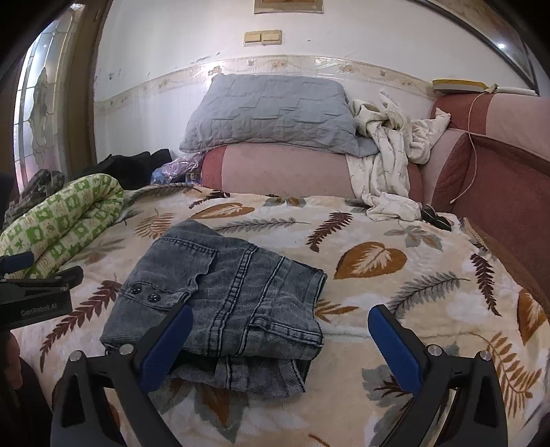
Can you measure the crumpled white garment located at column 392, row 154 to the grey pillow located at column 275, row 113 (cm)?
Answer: 38.6
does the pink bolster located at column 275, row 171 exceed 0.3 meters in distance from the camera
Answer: yes
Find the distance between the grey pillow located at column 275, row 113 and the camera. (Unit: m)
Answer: 0.572
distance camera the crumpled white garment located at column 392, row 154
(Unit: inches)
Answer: 21.4
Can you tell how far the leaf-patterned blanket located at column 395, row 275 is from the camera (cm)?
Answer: 32.3
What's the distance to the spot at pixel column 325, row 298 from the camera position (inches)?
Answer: 11.2
